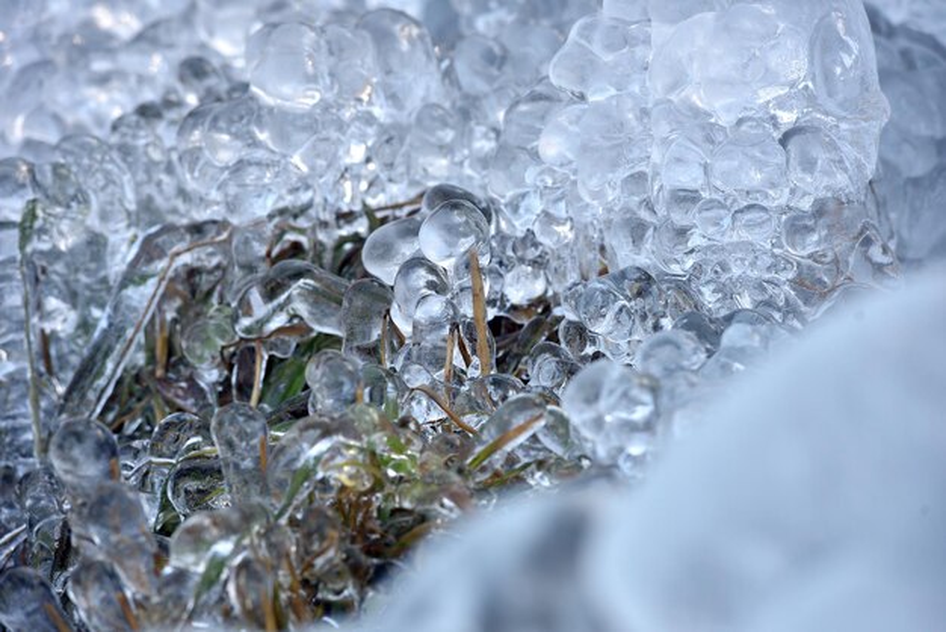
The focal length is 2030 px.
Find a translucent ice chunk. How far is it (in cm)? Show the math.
Position in the image: (135, 309)
Edge pixels: (64, 415), (192, 224)
Apparent size = √((192 - 64)² + (415 - 224)²) = 230 px
True size ≈ 7.1 cm
Depth = focal length · true size / apparent size = 2030 · 7.1 / 230 = 62.7 cm
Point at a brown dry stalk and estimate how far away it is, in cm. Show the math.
Position in the image: (151, 310)
Edge pixels: (92, 415), (227, 229)
Apparent size = √((227 - 92)² + (415 - 229)²) = 230 px
True size ≈ 7.0 cm
Depth = focal length · true size / apparent size = 2030 · 7.0 / 230 = 61.8 cm
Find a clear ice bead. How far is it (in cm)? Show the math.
Position in the image: (612, 412)
Edge pixels: (588, 365), (638, 457)
Apparent size = √((638 - 588)² + (457 - 365)²) = 105 px
True size ≈ 2.4 cm
Depth = focal length · true size / apparent size = 2030 · 2.4 / 105 = 46.4 cm
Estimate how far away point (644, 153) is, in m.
0.580
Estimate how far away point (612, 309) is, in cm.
54.5
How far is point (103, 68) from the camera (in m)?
0.738
